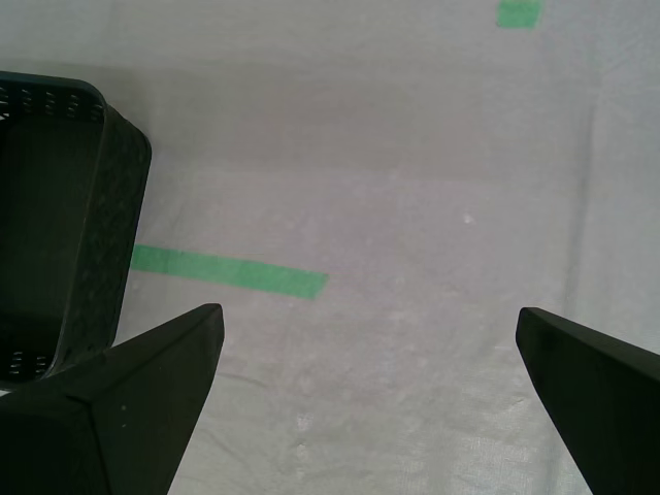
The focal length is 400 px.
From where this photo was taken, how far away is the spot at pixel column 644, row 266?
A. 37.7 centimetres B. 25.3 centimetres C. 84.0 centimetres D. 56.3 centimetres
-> B
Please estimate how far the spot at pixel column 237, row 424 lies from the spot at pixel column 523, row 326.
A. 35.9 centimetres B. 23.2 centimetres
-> B
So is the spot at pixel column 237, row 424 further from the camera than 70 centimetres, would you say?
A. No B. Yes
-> A
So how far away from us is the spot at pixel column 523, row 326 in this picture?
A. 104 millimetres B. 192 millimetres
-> A
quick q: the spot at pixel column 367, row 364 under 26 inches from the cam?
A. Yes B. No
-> A
